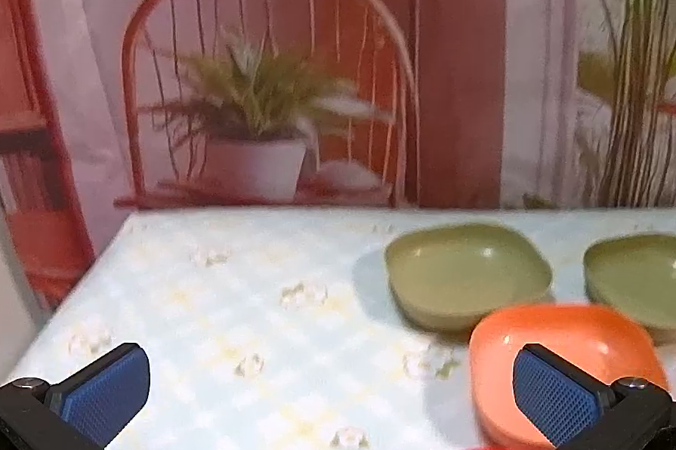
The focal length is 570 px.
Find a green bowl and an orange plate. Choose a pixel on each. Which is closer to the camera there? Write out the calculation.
Green bowl: pixel (451, 275), depth ≈ 49.9 cm
Orange plate: pixel (610, 346), depth ≈ 38.5 cm
Depths: 38.5 < 49.9
Answer: orange plate
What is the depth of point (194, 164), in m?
0.741
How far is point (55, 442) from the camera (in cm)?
7.3
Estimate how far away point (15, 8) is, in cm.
64.3
